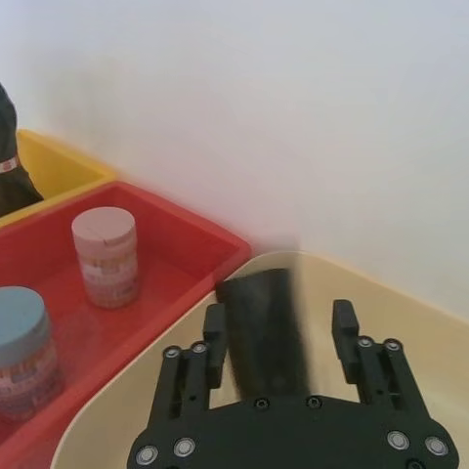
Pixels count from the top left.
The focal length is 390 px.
The true length of the pink-lidded jar at pixel (103, 230), not its pixel size, is 88 mm.
The pink-lidded jar at pixel (103, 230) is roughly 45 mm across.
From where the picture was taken, the pink-lidded jar at pixel (103, 230) is about 306 mm away.
